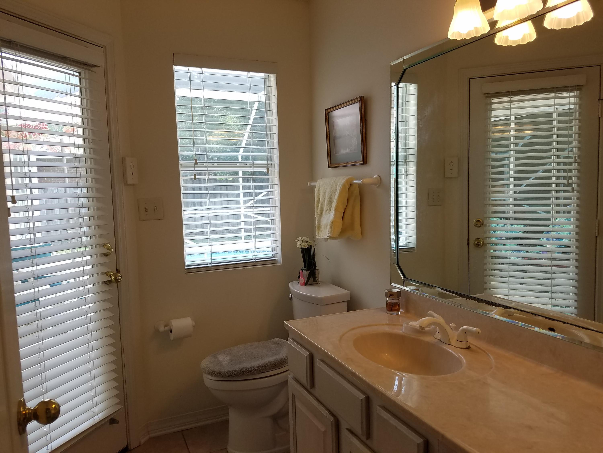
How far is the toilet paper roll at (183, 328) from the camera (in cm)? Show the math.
Opposite edges: (168, 324), (194, 324)
Actual size ≈ 14.0 cm
Size in pixels = 194 - 168 = 26 px
Focal length ≈ 450 px
Distance from the camera = focal length × actual size / size in pixels = 450 × 14.0 / 26 = 242.3 cm
